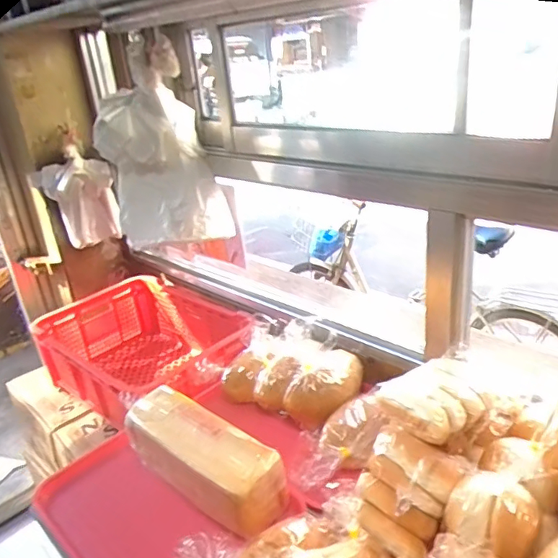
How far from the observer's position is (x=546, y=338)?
2046 millimetres

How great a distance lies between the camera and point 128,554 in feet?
3.296

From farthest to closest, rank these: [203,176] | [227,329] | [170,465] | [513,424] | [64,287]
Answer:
[64,287] > [227,329] > [203,176] > [170,465] > [513,424]

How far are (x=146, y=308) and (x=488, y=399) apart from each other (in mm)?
1056

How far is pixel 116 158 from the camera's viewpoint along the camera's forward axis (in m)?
1.143

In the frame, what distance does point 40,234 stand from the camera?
161.8 cm

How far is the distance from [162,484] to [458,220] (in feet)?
2.353

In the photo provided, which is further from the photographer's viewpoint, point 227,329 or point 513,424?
point 227,329

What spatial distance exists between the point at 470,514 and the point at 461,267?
384 mm

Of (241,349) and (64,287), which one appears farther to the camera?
(64,287)

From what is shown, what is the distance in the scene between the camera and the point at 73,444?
1211mm

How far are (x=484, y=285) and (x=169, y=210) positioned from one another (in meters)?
1.405

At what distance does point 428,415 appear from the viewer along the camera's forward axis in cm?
73.4

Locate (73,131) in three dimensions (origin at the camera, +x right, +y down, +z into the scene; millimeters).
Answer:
(-588, -422, 1484)

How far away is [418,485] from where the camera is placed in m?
0.714

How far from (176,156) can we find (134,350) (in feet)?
2.110

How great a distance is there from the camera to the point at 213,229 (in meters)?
1.190

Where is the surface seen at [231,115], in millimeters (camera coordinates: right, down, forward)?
(-104, -353, 1120)

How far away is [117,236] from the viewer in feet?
5.144

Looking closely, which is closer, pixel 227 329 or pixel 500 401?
pixel 500 401

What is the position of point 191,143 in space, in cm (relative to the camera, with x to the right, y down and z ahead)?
(-19.6, -30.3, 116.1)

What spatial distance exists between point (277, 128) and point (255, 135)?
63mm

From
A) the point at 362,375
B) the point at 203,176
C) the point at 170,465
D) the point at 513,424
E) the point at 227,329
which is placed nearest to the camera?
the point at 513,424
